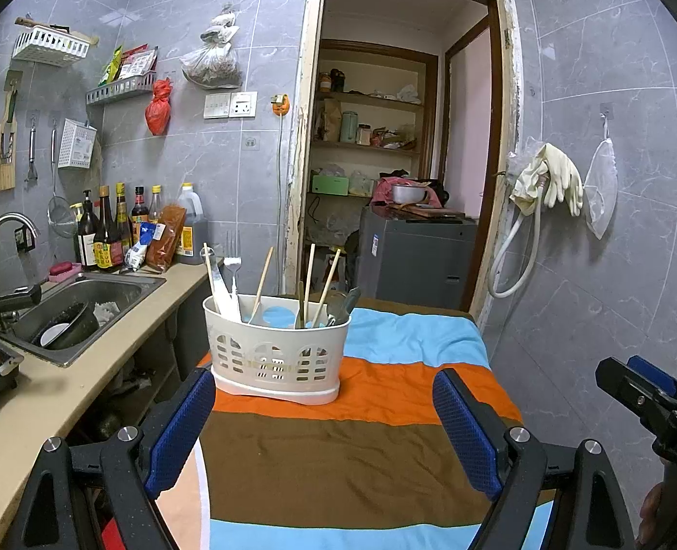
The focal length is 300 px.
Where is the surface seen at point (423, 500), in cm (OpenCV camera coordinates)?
(9.3, 23.1, 23.5)

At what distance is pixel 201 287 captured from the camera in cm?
96.6

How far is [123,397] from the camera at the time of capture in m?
0.683

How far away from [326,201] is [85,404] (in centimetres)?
202.6

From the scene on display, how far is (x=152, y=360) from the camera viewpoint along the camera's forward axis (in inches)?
34.08

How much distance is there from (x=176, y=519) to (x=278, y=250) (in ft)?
2.737

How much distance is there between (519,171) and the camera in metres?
0.786

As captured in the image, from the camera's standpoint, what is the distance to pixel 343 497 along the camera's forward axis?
242mm

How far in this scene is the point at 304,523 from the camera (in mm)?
207

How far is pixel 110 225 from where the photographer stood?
700 mm

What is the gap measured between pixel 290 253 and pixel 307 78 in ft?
1.893

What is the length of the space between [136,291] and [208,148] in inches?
19.33

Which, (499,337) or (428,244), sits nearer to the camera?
(499,337)

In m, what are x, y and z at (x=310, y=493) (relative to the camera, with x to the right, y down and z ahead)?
(-0.025, 0.221, 0.243)

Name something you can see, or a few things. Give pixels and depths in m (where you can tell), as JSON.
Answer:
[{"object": "counter", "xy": [77, 381], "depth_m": 0.309}, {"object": "doorway", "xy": [396, 158], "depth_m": 2.124}, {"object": "sink", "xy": [77, 313]}, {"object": "table", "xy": [367, 449], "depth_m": 0.311}, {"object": "fork", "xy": [232, 259], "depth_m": 0.423}, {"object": "white plastic utensil holder", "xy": [276, 352], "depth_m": 0.344}]

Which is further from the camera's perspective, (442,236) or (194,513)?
(442,236)

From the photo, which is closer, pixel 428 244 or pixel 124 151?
pixel 124 151

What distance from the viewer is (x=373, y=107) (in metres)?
2.010
